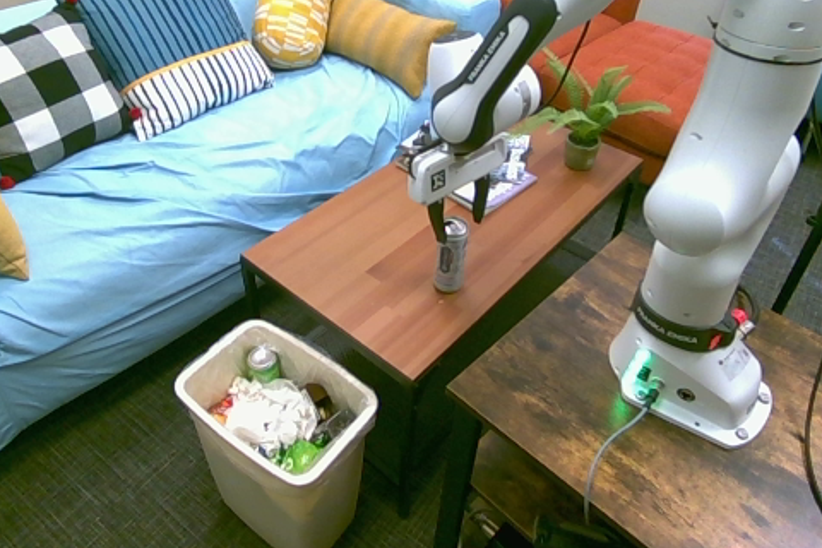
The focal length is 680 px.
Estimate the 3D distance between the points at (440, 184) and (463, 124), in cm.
19.6
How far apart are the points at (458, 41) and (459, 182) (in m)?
0.239
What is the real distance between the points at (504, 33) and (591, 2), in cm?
10.5
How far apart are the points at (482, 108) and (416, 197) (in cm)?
23.5
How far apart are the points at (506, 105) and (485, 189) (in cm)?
26.9
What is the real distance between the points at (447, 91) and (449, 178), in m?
0.216
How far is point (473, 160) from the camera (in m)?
1.112
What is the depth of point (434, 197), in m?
1.079
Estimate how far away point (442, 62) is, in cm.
99.9
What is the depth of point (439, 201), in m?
1.101
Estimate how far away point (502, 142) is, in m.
1.139
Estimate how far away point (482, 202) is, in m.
1.174
